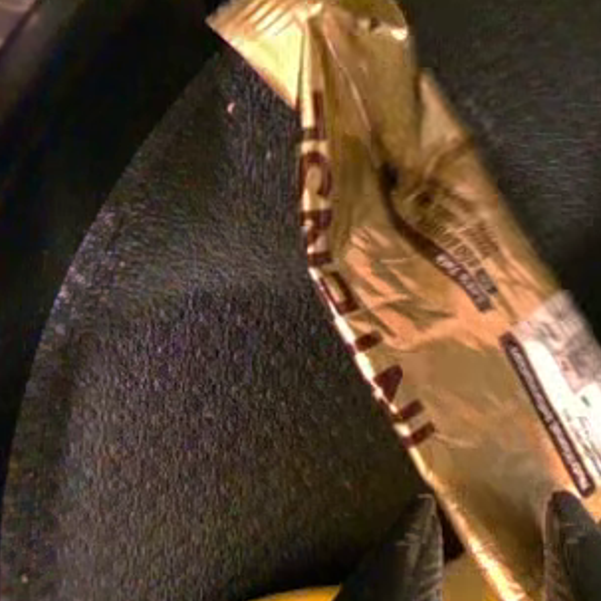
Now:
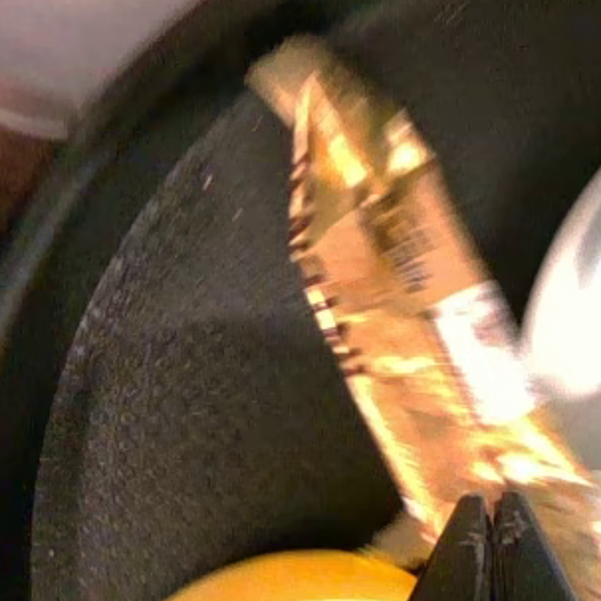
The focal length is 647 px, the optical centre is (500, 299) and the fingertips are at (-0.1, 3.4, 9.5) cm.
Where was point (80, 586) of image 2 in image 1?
out of view
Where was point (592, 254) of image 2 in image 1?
out of view
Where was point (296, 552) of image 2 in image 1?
[325, 589]
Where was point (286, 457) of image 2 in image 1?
[320, 473]
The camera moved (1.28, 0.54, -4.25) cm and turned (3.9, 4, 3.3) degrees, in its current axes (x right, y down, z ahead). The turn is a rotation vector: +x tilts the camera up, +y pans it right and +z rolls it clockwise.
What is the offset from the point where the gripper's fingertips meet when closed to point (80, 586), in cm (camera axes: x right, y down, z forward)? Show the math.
In image 1: out of view, so can't triangulate
Depth ≈ 15.7 cm
Right of the camera ≈ -10.4 cm
Down from the camera ≈ 7.1 cm
Offset = (right, down, depth) − fingertips = (-10.4, 7.1, 15.7) − (-0.1, 3.4, 9.5) = (-10.3, 3.7, 6.2) cm
Would the fingertips close on that exact spot? no
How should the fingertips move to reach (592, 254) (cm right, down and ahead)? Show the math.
In image 1: out of view, so can't triangulate
Depth ≈ 17.8 cm
Right of the camera = (x − centre x) × depth / focal length = (592 − 500) × 17.8 / 647 = 2.5 cm
Down from the camera = (y − centre y) × depth / focal length = (254 − 299) × 17.8 / 647 = -1.2 cm
Offset = (right, down, depth) − fingertips = (2.5, -1.2, 17.8) − (-0.1, 3.4, 9.5) = (2.6, -4.6, 8.3) cm
Would the fingertips close on that exact spot? no
